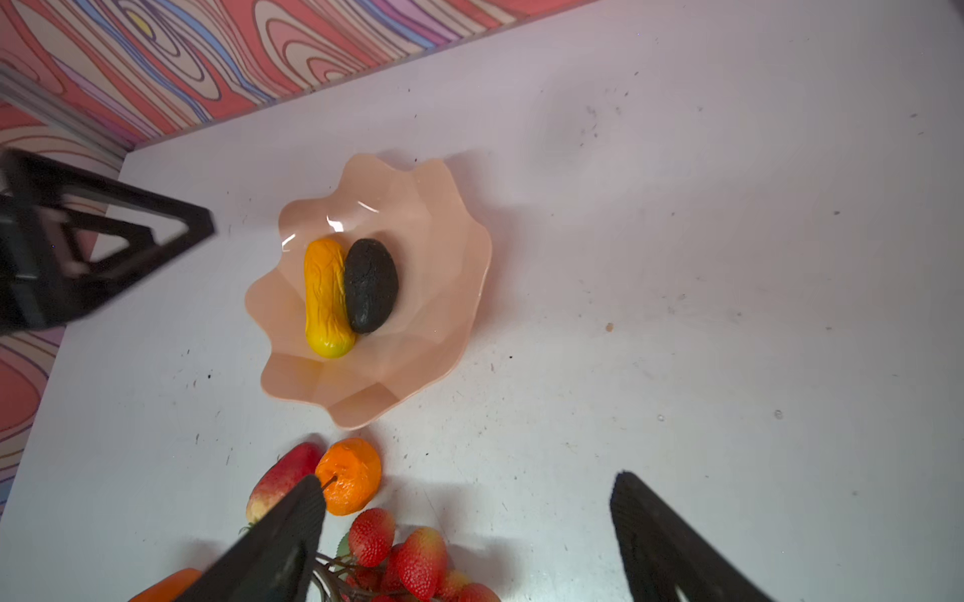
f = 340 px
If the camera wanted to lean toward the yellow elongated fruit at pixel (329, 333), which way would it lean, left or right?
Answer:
left
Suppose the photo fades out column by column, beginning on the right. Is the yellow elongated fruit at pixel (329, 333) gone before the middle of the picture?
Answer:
no
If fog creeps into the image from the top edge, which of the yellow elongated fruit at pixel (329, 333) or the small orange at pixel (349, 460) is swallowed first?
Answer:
the yellow elongated fruit
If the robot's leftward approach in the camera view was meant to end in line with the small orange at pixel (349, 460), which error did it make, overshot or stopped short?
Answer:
stopped short
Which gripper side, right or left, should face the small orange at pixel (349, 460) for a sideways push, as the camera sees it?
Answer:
left
